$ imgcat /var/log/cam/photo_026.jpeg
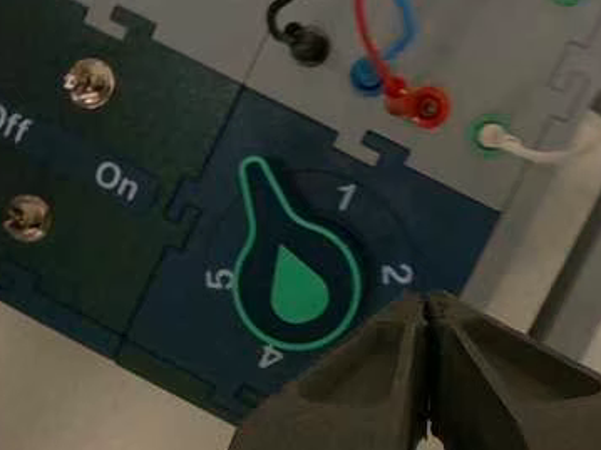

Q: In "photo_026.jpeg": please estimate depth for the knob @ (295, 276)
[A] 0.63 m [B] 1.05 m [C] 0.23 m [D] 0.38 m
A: C
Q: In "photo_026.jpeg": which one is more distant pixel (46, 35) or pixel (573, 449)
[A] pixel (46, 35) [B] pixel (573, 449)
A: A
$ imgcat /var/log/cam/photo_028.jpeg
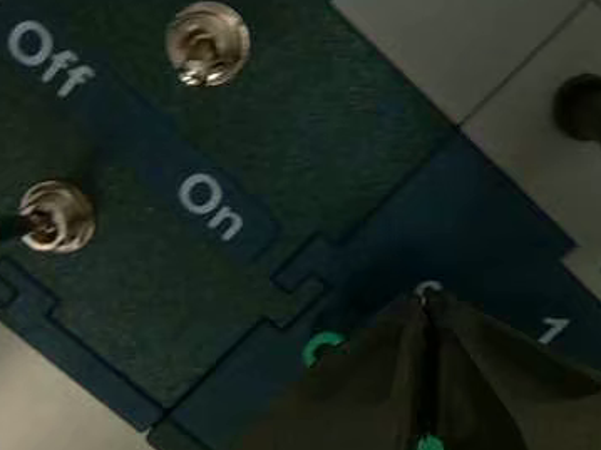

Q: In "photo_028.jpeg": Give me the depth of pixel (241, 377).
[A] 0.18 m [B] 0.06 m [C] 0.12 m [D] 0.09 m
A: A
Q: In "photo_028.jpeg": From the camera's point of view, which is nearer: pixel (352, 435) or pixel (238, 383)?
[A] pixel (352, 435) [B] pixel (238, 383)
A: A
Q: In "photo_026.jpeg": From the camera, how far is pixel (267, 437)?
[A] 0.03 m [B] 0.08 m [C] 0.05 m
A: B
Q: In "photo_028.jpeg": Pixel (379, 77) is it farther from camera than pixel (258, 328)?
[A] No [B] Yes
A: A
